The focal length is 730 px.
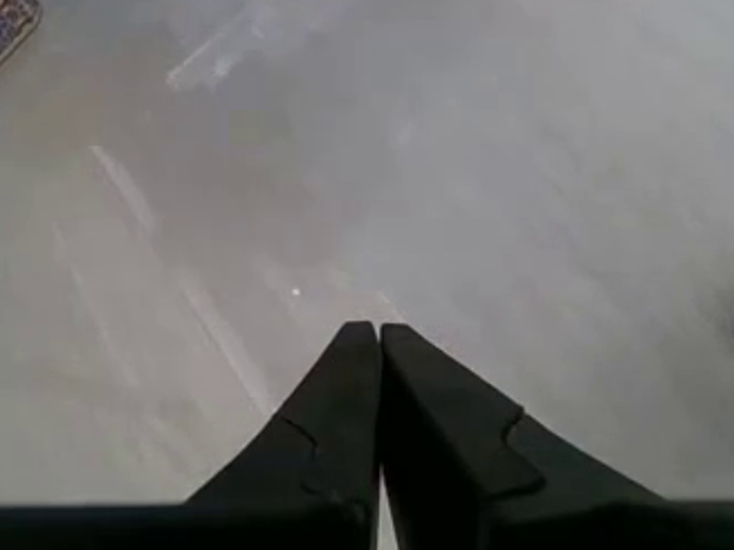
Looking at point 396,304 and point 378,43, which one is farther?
point 378,43

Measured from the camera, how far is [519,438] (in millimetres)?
71

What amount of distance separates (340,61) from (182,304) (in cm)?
11.0

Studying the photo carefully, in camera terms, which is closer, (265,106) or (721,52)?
(721,52)

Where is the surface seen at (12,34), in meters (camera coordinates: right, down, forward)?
(-0.171, -0.115, 0.329)

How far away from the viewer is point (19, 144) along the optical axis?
315 mm

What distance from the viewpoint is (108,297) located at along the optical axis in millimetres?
275

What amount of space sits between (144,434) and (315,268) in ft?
0.275

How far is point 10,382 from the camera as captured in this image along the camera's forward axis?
27.7 cm

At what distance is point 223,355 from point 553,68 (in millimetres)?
151

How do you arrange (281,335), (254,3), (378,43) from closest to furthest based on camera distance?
(281,335)
(378,43)
(254,3)

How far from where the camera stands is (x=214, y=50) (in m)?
0.299

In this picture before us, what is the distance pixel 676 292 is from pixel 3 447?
240 millimetres

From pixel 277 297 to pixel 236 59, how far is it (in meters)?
0.107

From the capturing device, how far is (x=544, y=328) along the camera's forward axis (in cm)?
22.6

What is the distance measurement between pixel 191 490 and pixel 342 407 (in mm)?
183

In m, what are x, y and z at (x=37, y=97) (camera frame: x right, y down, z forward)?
(-0.153, -0.082, 0.321)

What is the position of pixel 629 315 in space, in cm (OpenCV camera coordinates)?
(7.6, 1.1, 22.1)

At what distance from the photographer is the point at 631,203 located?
0.755ft

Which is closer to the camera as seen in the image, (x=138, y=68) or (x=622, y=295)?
(x=622, y=295)

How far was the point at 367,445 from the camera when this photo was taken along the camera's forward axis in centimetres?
6.9

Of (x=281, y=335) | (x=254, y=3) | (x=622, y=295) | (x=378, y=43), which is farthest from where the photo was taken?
(x=254, y=3)

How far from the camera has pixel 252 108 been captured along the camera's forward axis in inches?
11.14
